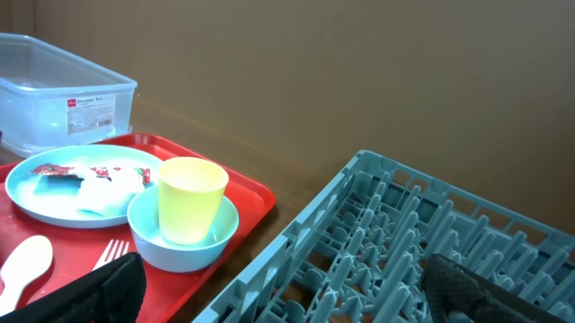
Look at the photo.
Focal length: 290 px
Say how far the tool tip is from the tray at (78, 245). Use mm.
302 mm
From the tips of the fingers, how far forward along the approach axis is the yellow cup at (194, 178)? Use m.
0.228 m
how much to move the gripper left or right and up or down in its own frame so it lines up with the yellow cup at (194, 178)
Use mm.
left 107 mm, down 90 mm
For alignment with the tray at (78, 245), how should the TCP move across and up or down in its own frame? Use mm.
left 215 mm, down 134 mm
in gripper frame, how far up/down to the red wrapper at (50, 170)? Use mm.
down 96 mm
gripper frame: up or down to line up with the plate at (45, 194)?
down
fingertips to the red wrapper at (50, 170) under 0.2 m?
no
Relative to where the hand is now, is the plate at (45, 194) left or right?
left
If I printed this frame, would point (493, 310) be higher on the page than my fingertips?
no
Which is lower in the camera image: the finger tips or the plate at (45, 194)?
the finger tips
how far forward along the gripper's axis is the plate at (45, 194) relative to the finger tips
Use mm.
228 mm
